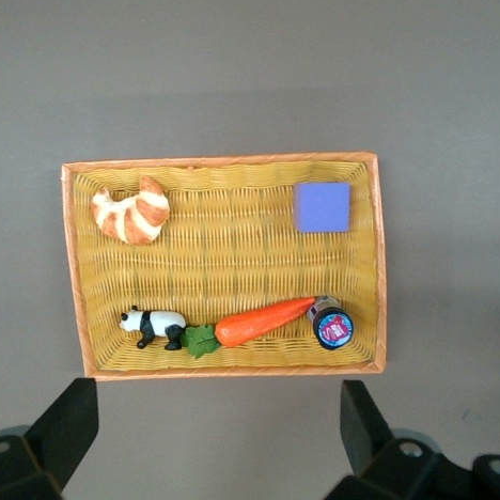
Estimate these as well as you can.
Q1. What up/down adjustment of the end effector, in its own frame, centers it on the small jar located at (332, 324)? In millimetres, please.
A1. For the arm to point straight at the small jar located at (332, 324), its up/down shift in gripper coordinates is 60 mm down.

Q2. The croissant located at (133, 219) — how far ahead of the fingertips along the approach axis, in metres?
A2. Around 0.373 m to go.

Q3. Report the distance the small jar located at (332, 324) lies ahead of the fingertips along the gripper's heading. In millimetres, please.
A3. That'd be 337 mm.

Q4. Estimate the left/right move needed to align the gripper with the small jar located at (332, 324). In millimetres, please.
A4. I'd say 117 mm to the right.

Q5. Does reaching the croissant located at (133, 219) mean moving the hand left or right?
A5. Left for the croissant located at (133, 219).

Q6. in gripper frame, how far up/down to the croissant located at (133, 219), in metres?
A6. You'd move 0.066 m up.

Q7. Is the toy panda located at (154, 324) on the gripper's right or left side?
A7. Pretty sure it's left.

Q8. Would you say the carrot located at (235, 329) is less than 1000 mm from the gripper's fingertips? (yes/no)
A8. Yes

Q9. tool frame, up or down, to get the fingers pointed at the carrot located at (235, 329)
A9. To aim directly at the carrot located at (235, 329), the end effector must shift, in its own frame, down.

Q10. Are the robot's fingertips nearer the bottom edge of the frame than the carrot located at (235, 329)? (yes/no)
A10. Yes.

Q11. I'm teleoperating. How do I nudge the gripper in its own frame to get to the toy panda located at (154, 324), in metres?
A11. Move the gripper 0.114 m to the left, 0.076 m down and 0.395 m forward.

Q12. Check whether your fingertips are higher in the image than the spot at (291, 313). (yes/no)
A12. No.

